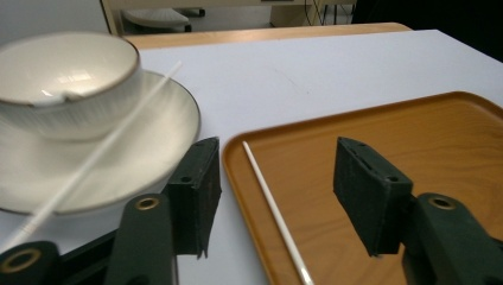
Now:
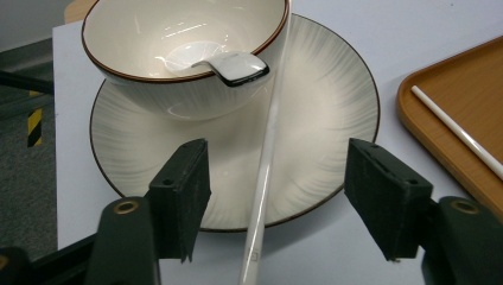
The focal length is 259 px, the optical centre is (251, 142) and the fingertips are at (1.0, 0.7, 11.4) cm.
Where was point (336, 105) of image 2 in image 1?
[175, 146]
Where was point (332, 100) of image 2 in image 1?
[173, 141]
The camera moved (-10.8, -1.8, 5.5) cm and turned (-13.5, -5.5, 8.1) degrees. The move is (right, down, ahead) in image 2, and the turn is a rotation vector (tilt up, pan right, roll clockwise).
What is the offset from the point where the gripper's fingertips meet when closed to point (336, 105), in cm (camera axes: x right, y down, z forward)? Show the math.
Match in image 1: (175, 146)
Lens distortion: small
Without the rotation = (175, 146) rotated by (13.5, 5.5, -8.1) degrees = (197, 94)
Disparity in x = 197 - 336 = -139 px
Pixels from centre = 197 - 251 = -54 px
Depth = (focal length * move right - pixels from centre * move ahead) / disparity = (259 * (-10.8) - (-54) * 5.5) / (-139) = (-2797.2 - (-297)) / (-139) = -2500.2 / (-139) = 18.0 cm
Right of the camera = (x - centre x) * depth / focal length = (336 - 251) * 18.0 / 259 = 5.9 cm
Down from the camera = (y - centre y) * depth / focal length = (105 - 142) * 18.0 / 259 = -2.6 cm
Offset = (right, down, depth) - fingertips = (5.9, -2.6, 18.0) - (1.0, 0.7, 11.4) = (4.9, -3.3, 6.6) cm
Would the fingertips close on that exact spot? no
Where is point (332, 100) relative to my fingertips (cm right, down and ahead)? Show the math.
Match in image 1: (173, 141)
Lens distortion: small
Without the rotation = (173, 141) rotated by (13.5, 5.5, -8.1) degrees = (194, 89)
Disparity in x = 194 - 332 = -138 px
Pixels from centre = 194 - 251 = -57 px
Depth = (focal length * move right - pixels from centre * move ahead) / disparity = (259 * (-10.8) - (-57) * 5.5) / (-138) = (-2797.2 - (-313.5)) / (-138) = -2483.7 / (-138) = 18.0 cm
Right of the camera = (x - centre x) * depth / focal length = (332 - 251) * 18.0 / 259 = 5.6 cm
Down from the camera = (y - centre y) * depth / focal length = (100 - 142) * 18.0 / 259 = -2.9 cm
Offset = (right, down, depth) - fingertips = (5.6, -2.9, 18.0) - (1.0, 0.7, 11.4) = (4.6, -3.6, 6.6) cm
Would the fingertips close on that exact spot? no
